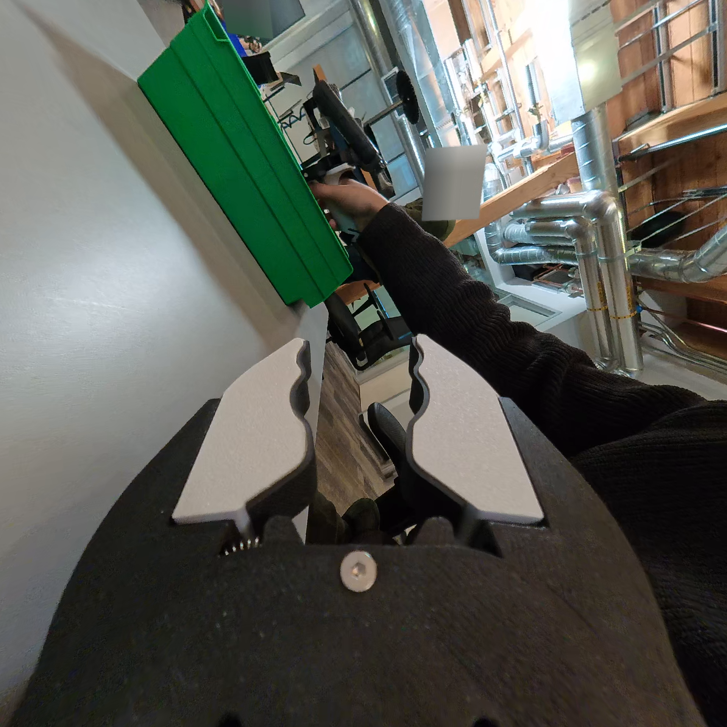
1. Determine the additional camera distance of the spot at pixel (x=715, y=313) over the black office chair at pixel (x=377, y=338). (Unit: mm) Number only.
456
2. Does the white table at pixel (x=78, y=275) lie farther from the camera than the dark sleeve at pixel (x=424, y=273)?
Nope
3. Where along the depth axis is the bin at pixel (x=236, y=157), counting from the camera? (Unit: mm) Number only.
333
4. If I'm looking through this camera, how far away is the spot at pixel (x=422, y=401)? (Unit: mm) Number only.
92
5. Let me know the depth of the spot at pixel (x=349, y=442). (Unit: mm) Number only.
2729
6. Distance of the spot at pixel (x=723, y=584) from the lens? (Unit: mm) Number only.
191
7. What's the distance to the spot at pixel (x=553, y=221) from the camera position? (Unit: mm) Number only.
2702
